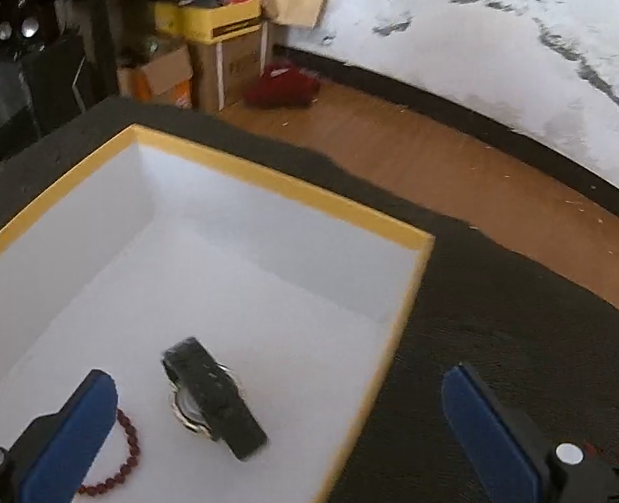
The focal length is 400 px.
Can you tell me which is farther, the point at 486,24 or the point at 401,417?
the point at 486,24

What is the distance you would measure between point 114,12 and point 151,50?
23.8 centimetres

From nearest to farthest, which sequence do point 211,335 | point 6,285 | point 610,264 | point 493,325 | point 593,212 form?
point 6,285 < point 211,335 < point 493,325 < point 610,264 < point 593,212

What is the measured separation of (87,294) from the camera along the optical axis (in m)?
0.298

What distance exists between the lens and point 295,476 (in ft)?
0.756

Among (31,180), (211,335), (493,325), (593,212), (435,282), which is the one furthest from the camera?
(593,212)

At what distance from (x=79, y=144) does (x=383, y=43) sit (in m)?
1.272

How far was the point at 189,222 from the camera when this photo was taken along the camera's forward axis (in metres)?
0.335

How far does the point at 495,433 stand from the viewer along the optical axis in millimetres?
78

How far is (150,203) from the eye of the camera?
342 mm

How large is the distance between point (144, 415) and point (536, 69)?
4.836 feet

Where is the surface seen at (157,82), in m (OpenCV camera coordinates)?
(-0.431, -0.493, 1.025)

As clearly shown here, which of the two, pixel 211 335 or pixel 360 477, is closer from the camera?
pixel 360 477

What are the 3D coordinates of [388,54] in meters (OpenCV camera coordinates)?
(0.311, -0.752, 1.385)

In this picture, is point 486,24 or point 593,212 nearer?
point 486,24

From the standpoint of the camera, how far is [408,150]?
4.272ft

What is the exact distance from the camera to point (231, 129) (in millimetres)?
490

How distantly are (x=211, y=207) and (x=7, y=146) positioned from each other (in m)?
1.130

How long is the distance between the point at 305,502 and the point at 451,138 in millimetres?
1411

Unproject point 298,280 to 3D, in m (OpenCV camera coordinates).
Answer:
(-0.009, 0.024, 0.323)

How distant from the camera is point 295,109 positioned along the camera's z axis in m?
1.396

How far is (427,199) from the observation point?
1.147 metres

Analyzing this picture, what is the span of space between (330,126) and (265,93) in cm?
26.2
